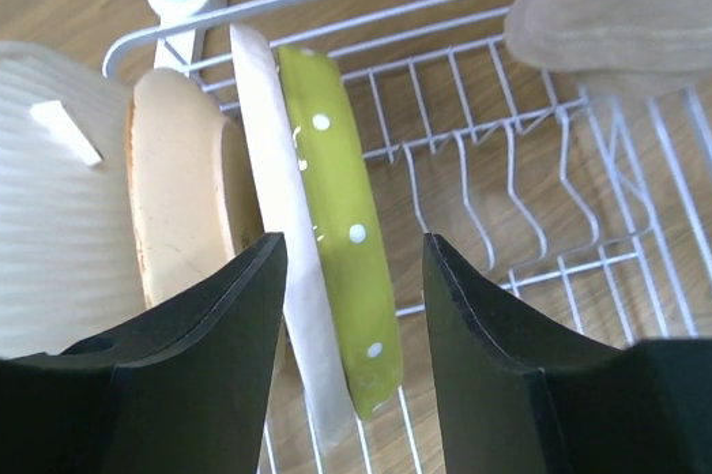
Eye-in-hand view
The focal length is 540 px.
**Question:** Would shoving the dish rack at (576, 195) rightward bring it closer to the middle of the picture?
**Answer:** No.

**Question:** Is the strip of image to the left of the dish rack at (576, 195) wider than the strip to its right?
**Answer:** Yes.

